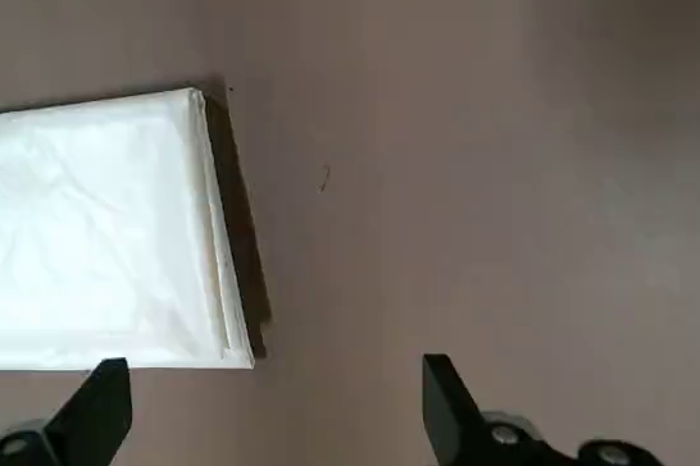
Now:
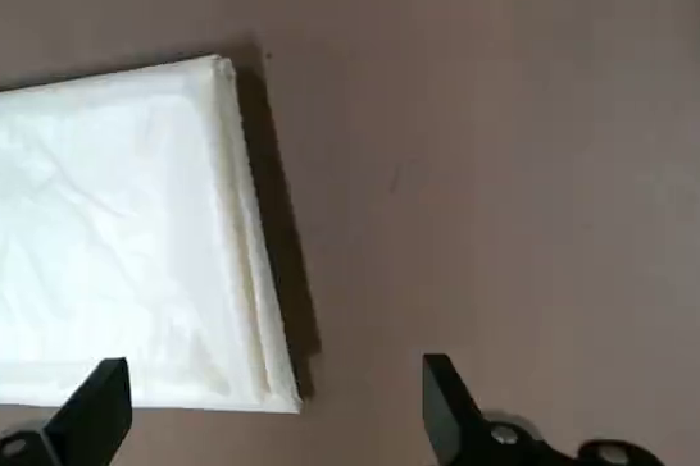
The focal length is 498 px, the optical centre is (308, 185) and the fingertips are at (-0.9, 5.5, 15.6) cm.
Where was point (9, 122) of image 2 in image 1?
[29, 134]
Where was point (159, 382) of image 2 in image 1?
[141, 347]
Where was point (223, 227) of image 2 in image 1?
[195, 226]
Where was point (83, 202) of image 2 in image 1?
[85, 200]
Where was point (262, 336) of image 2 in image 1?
[224, 311]
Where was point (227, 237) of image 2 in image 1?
[198, 234]
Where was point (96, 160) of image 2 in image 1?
[97, 166]
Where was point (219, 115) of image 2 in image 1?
[193, 136]
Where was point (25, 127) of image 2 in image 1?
[41, 138]
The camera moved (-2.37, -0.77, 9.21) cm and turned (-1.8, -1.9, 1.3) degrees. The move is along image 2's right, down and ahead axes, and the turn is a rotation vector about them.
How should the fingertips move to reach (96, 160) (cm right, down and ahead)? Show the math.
Same point in image 1: (97, 166)
Lens distortion: small
Corrected for the turn = (97, 166) rotated by (1.8, 1.9, -1.3) degrees = (115, 155)
Parallax in x = 115 - 96 = 19 px
Pixels from centre = 115 - 308 = -193 px
Depth = (focal length * move right - pixels from centre * move ahead) / parallax = (498 * (-2.37) - (-193) * 9.21) / 19 = (-1180.26 - (-1777.53)) / 19 = 597.27 / 19 = 31.4 cm
Right of the camera = (x - centre x) * depth / focal length = (96 - 308) * 31.4 / 498 = -13.4 cm
Down from the camera = (y - centre y) * depth / focal length = (160 - 185) * 31.4 / 498 = -1.6 cm
Offset = (right, down, depth) - fingertips = (-13.4, -1.6, 31.4) - (-0.9, 5.5, 15.6) = (-12.5, -7.1, 15.8) cm
Between the fingers? no
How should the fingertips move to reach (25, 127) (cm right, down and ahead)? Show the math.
Same point in image 1: (41, 138)
Lens distortion: small
Corrected for the turn = (41, 138) rotated by (1.8, 1.9, -1.3) degrees = (60, 129)
Parallax in x = 60 - 25 = 35 px
Pixels from centre = 60 - 308 = -248 px
Depth = (focal length * move right - pixels from centre * move ahead) / parallax = (498 * (-2.37) - (-248) * 9.21) / 35 = (-1180.26 - (-2284.08)) / 35 = 1103.82 / 35 = 31.5 cm
Right of the camera: about -18.1 cm
Down from the camera: about -3.7 cm
Offset = (right, down, depth) - fingertips = (-18.1, -3.7, 31.5) - (-0.9, 5.5, 15.6) = (-17.2, -9.2, 15.9) cm
Between the fingers? no
